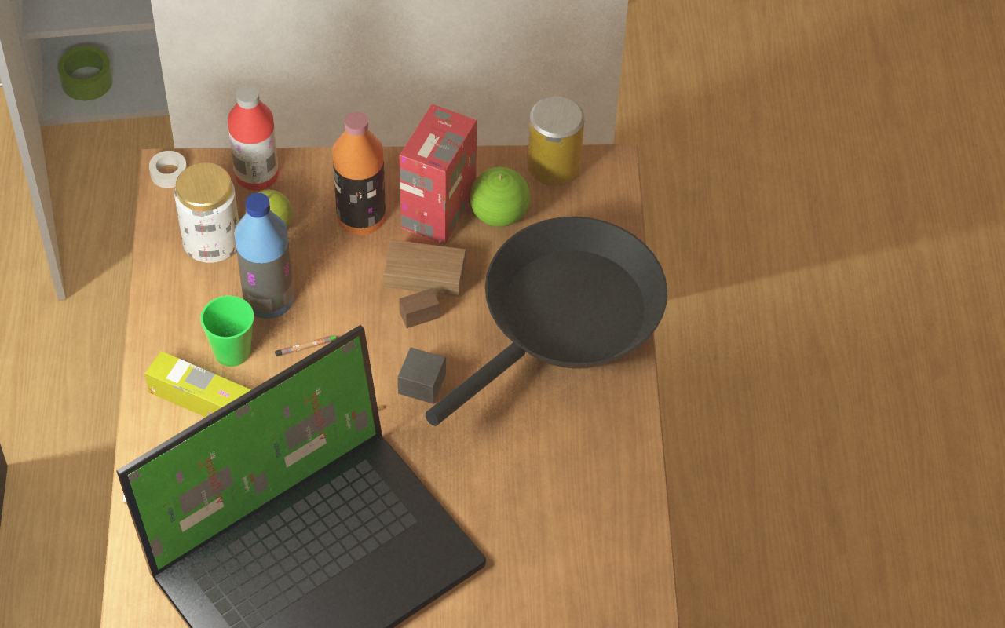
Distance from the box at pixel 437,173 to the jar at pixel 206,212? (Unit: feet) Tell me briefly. ~1.0 feet
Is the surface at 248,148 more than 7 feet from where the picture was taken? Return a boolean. true
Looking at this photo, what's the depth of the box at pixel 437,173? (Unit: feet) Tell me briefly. Close to 9.0 feet.
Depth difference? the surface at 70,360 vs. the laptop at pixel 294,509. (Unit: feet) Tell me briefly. Approximately 3.9 feet.
